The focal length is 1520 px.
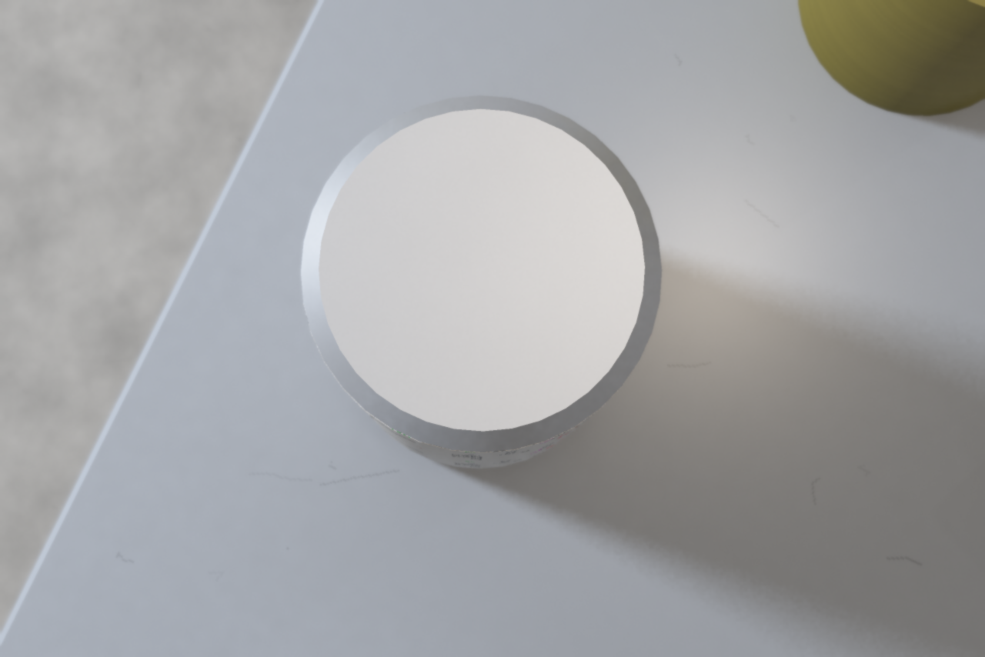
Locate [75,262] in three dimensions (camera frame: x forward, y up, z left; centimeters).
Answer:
(130.4, 5.6, 35.8)

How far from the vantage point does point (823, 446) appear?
414mm

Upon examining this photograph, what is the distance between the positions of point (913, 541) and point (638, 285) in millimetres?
150

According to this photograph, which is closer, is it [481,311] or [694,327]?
[481,311]

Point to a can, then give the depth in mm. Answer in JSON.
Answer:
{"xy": [481, 278], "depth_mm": 307}

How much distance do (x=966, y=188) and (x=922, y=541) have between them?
0.099 m

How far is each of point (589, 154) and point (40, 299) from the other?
1.069 meters

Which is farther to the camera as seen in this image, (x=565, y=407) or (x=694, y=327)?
(x=694, y=327)

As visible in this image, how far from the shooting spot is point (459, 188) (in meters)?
0.309

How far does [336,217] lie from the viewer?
0.308 metres

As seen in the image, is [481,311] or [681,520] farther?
[681,520]

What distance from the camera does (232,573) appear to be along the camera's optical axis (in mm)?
408

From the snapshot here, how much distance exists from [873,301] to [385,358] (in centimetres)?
17.1

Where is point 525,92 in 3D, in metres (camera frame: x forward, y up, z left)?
(0.425, 0.066, -0.009)

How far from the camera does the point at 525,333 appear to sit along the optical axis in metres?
0.306

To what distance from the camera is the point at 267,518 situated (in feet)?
1.344

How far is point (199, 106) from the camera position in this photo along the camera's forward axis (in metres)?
1.322

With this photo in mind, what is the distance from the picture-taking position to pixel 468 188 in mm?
310
